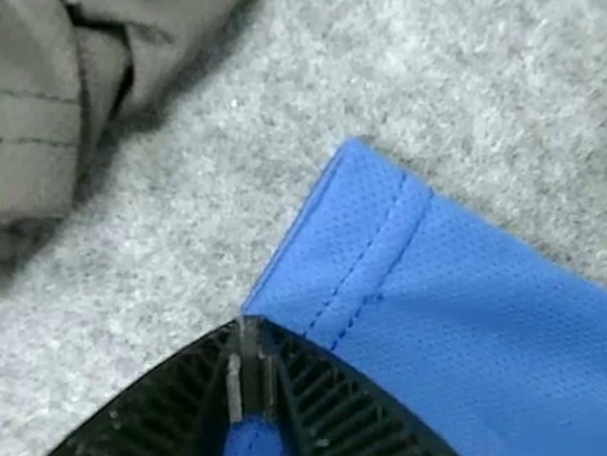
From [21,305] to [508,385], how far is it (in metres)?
0.094

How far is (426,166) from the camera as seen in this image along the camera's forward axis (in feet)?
0.399

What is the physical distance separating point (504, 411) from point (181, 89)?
86 mm

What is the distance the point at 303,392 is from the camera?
0.338ft

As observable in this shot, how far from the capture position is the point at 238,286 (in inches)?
4.82

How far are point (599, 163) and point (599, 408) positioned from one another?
0.154ft

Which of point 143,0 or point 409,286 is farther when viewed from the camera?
point 409,286

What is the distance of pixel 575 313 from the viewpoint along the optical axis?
122mm

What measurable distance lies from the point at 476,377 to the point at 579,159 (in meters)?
0.046

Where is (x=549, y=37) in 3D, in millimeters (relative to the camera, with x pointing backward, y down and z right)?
(-119, -35, 45)

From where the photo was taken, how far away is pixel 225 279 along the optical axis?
0.122 m

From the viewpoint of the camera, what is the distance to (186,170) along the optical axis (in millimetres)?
119

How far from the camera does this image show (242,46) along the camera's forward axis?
4.54 inches

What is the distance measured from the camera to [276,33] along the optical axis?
116 mm

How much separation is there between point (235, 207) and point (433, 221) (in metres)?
0.037

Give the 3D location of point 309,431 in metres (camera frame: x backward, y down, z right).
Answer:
(-0.094, 0.030, 0.001)

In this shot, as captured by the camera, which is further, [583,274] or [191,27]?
[583,274]

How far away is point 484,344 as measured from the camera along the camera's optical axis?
4.84 inches

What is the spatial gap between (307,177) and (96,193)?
1.54 inches

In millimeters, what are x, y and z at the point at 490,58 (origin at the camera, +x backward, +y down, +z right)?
(-119, -31, 34)

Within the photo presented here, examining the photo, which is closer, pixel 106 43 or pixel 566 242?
pixel 106 43
